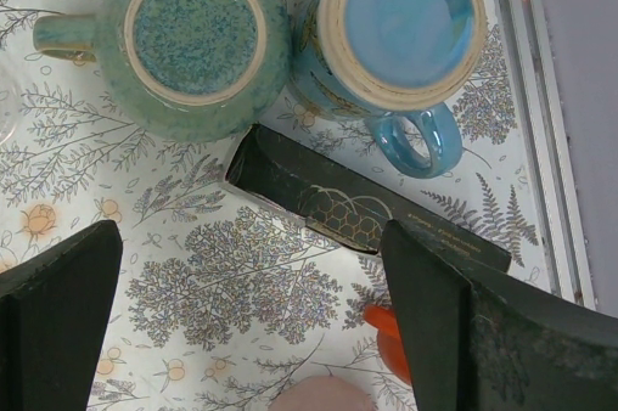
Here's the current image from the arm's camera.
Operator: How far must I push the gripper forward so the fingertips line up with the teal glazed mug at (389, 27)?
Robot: 5.0 in.
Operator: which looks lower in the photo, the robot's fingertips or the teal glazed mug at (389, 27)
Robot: The robot's fingertips.
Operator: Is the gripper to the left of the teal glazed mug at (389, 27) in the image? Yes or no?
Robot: Yes.
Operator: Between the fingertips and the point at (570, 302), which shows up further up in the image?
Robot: The fingertips.
